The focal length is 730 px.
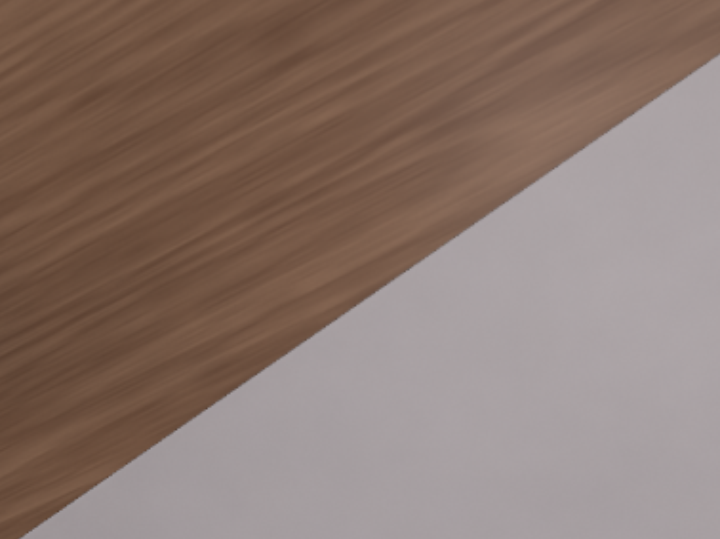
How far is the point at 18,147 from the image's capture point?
0.183 m

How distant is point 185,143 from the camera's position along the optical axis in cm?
17.7

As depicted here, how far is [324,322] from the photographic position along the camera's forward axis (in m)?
0.187

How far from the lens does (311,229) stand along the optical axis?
0.180 meters

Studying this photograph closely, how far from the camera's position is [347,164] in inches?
6.81

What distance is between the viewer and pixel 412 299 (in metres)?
0.181

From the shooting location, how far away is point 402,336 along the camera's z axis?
0.185 metres
